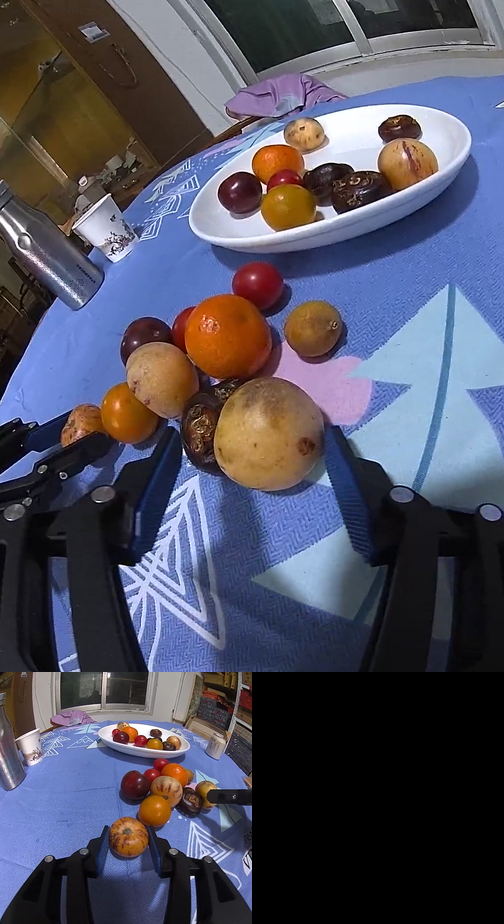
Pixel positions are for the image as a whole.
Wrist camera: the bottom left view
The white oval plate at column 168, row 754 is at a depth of 0.22 metres.
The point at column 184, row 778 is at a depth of 0.17 metres.
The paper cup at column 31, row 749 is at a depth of 0.20 metres.
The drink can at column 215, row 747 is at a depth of 0.30 metres.
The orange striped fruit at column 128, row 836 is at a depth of 0.10 metres.
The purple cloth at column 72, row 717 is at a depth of 0.79 metres.
